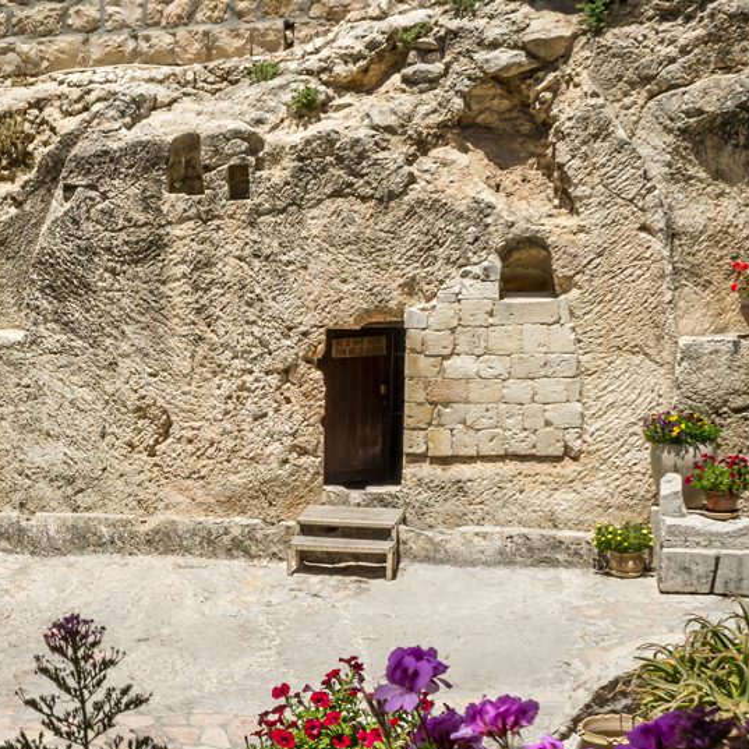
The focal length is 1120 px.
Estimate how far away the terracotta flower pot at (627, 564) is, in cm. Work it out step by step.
Opposite edges: (605, 563), (649, 561)
Physical size ~ 35.9 cm
Size in the image = sqrt((649 - 605)**2 + (563 - 561)**2) = 44 px
Distance from the camera = focal length * physical size / size in the image = 1120 * 35.9 / 44 = 913.8 cm
